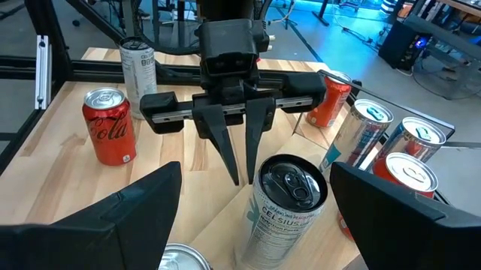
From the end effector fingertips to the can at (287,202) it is 7.7 centimeters.
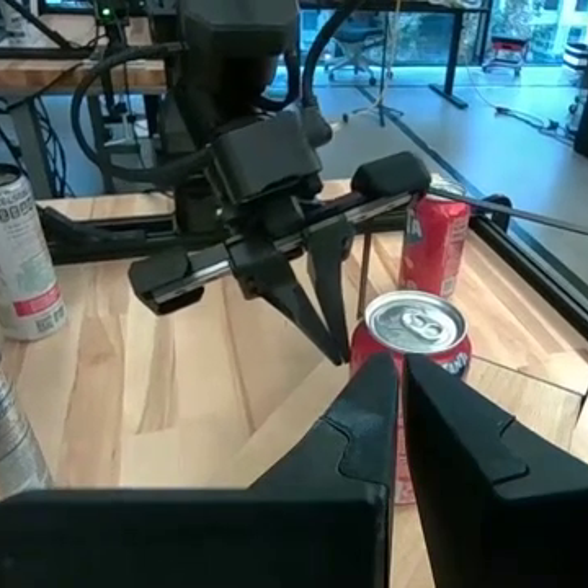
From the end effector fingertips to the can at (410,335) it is 16.3 centimeters.
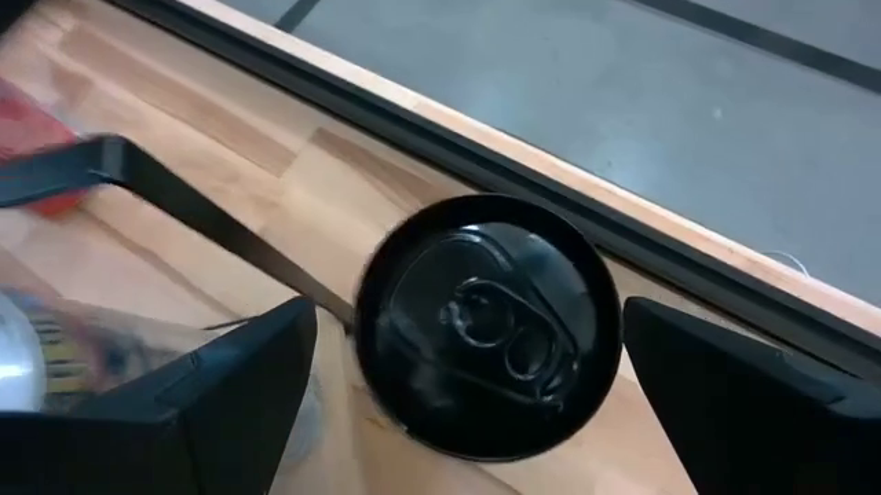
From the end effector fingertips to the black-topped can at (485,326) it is 2.0 centimeters.
